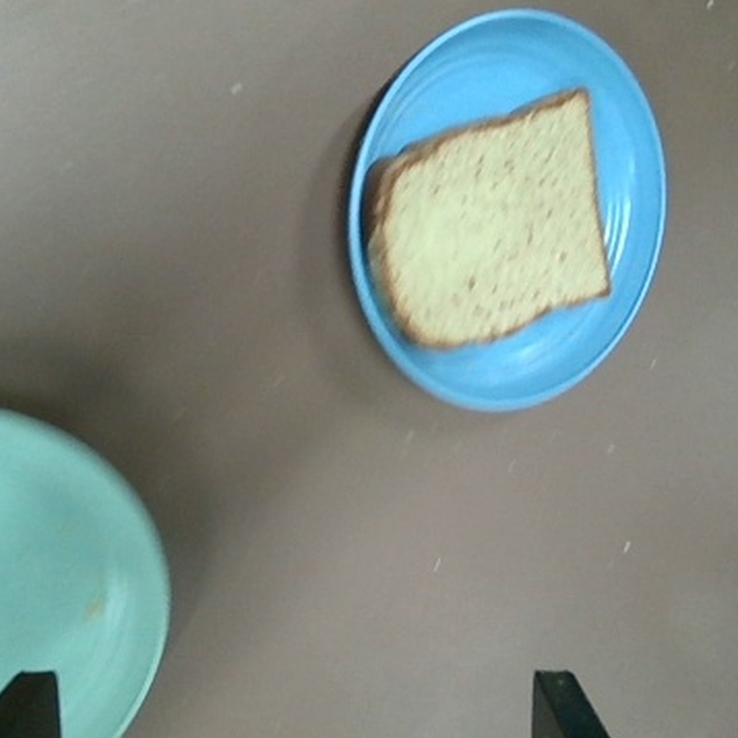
In gripper terms, how much left/right and up/down until the tool tip points at the slice (cm)?
Answer:
8.0 cm right, 11.4 cm up
In gripper terms, how much left/right and up/down until the tool tip points at the blue plate near (501, 60) (cm)?
Answer:
8.8 cm right, 20.7 cm up
The slice: how far in front of the fingers, along the direction the hand points (cm)?
Answer:
~25.2 cm
How much more must the gripper move forward for its fingers to be level with the blue plate near (501, 60) (cm)?
Answer:
~26.8 cm
